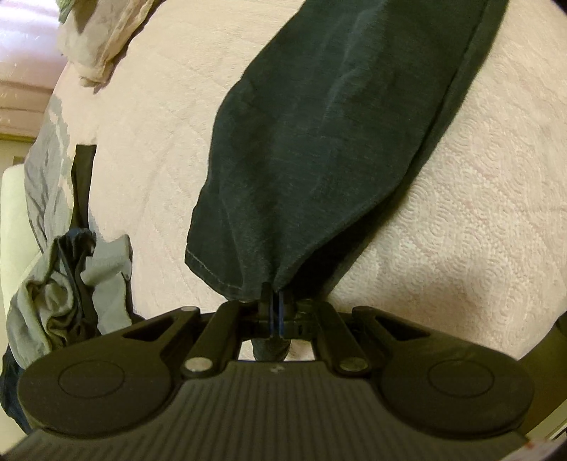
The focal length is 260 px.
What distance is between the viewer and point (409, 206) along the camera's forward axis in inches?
7.39

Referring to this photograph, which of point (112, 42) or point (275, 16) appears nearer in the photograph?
point (275, 16)

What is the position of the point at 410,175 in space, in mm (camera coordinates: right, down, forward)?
(100, -47, 185)

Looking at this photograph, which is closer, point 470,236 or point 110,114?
point 470,236

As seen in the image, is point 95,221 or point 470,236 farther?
point 95,221

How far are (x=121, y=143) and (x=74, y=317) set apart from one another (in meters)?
0.383

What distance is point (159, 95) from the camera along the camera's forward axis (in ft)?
1.126

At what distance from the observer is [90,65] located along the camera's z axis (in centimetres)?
37.2

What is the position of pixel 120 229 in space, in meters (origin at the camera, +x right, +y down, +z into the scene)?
(-0.284, -0.010, 0.399)

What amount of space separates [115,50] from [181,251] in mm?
499

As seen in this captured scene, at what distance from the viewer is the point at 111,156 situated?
0.412 m

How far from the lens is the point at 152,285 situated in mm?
355

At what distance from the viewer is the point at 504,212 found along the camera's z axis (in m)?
0.149

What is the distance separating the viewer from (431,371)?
5.4 cm

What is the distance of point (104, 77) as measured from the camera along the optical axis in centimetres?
42.0

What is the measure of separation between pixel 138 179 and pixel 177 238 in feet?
0.442

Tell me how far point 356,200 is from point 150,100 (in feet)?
1.234

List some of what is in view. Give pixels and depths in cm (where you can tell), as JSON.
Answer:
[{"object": "jeans", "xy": [319, 142]}, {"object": "bed", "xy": [478, 213], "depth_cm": 16.0}]
